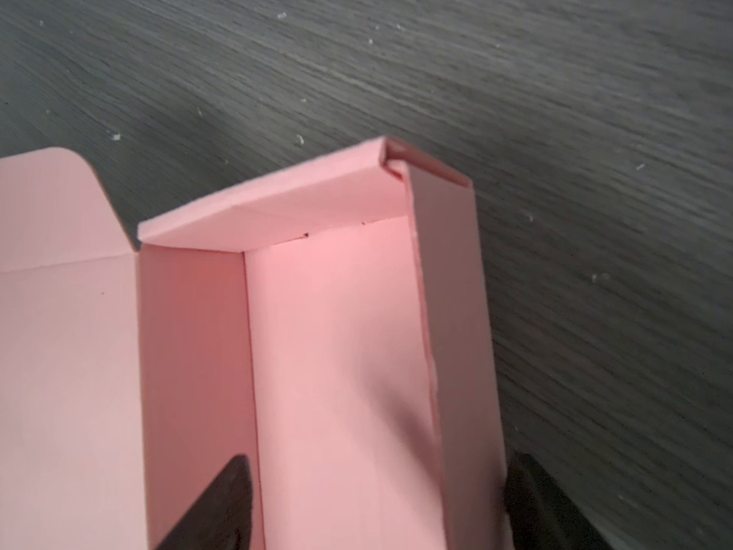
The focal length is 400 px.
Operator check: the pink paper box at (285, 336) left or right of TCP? left
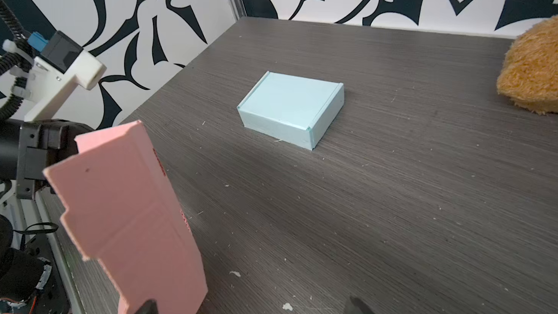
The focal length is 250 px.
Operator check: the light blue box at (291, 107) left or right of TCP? right
